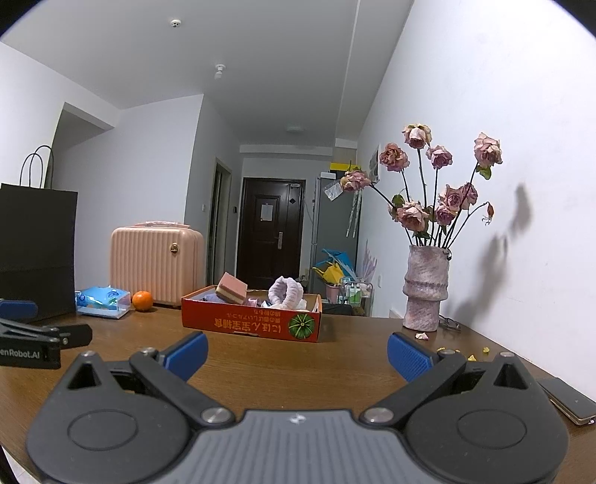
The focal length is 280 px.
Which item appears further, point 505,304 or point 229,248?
point 229,248

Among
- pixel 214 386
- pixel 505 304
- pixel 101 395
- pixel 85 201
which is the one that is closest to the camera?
pixel 101 395

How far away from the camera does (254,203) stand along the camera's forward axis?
502.4 cm

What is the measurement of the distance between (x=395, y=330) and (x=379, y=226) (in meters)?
1.659

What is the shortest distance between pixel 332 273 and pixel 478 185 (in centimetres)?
224.5

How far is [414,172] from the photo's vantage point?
1408 mm

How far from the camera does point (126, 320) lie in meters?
0.596

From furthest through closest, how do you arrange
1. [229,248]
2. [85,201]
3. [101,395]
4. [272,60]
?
[229,248] → [85,201] → [272,60] → [101,395]

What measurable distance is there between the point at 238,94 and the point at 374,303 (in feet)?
9.199

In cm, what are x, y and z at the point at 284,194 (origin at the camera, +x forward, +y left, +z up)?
(498.6, 27.6, 136.1)

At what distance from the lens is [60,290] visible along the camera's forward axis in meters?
0.524

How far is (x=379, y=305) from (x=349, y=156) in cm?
265.7

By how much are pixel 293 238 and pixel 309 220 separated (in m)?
0.445

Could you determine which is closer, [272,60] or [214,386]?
[214,386]

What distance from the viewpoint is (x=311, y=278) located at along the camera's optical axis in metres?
3.479

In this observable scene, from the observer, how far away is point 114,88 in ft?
7.287

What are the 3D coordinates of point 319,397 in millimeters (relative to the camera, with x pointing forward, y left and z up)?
(373, -30, -186)

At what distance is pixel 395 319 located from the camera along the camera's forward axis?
2.783 feet

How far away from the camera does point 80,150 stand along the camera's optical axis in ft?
9.241

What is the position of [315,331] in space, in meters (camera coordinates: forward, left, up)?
(0.601, -0.036, -0.137)

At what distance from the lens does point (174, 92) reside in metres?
2.611

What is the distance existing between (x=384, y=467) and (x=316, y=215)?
10.989 ft
